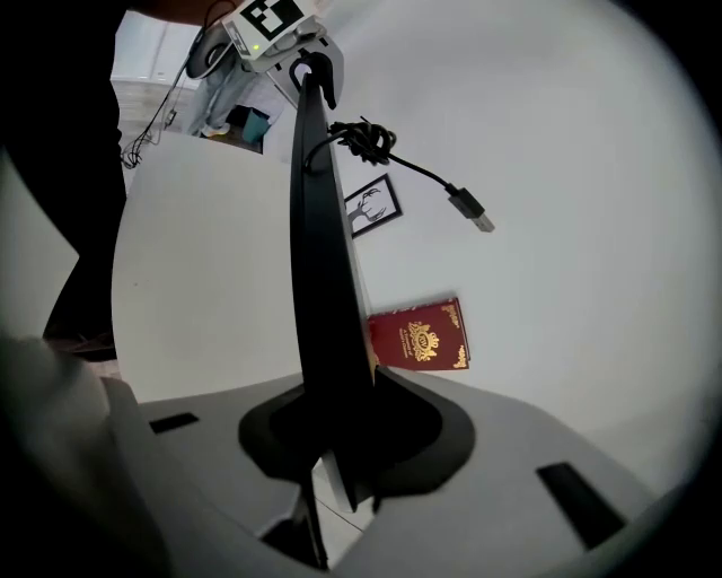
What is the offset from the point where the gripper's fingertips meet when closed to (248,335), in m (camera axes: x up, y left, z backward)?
(-0.039, 0.197, -0.160)

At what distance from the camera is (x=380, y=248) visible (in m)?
0.526

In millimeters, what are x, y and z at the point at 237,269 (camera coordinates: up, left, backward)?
(29, 235, -279)

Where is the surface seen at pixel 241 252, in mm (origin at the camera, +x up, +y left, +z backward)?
(64, 237, -292)

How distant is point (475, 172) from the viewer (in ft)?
1.103

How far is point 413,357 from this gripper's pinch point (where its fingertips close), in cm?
37.6

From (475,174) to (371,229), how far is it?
1.091 ft

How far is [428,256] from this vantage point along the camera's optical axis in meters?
0.438

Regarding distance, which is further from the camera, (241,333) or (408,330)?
(408,330)

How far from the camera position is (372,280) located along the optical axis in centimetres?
55.3

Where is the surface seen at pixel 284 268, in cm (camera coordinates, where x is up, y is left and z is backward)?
(3.7, 17.3, -36.1)

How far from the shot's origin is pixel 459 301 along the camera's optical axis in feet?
1.297

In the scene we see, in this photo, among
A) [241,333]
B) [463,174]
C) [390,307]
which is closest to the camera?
[241,333]

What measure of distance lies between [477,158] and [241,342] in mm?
663

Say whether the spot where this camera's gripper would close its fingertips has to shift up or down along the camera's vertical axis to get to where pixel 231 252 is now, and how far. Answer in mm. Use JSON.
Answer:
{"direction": "up", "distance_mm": 115}

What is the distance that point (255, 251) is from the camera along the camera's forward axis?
1.033 ft

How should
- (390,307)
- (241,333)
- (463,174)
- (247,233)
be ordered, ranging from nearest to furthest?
(241,333)
(247,233)
(463,174)
(390,307)

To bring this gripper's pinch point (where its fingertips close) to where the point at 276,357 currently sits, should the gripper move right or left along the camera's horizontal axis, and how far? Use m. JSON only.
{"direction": "left", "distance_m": 0.157}

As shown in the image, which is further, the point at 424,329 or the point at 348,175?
the point at 348,175

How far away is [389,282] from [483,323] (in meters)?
0.281

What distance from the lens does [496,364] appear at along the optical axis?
13.26 inches

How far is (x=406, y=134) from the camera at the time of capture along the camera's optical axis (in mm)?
428

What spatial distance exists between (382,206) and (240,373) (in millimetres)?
543

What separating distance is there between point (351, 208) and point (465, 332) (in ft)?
1.684

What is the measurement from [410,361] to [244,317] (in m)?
0.406

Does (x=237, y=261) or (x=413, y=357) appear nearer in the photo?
(x=237, y=261)

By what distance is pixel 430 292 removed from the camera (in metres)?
0.441
